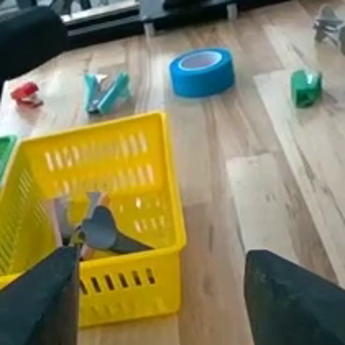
Input: distance camera point (129, 28)
Report lengths in inches. A rough figure will do.
Output: The camera sees point (129, 28) at a depth of 29 inches.
Input: Point (53, 63) — depth? Report lengths in inches. A rough figure will do.
Output: Measured from the camera, point (53, 63) is 28 inches away.
Input: Which is the more faraway one, point (265, 222) or point (153, 325)?
Output: Given point (265, 222) and point (153, 325), the farther one from the lens is point (265, 222).
Input: Say the depth of point (337, 306). Report lengths in inches. A rough figure will do.
Output: The z-distance from the camera to point (337, 306) is 3 inches.
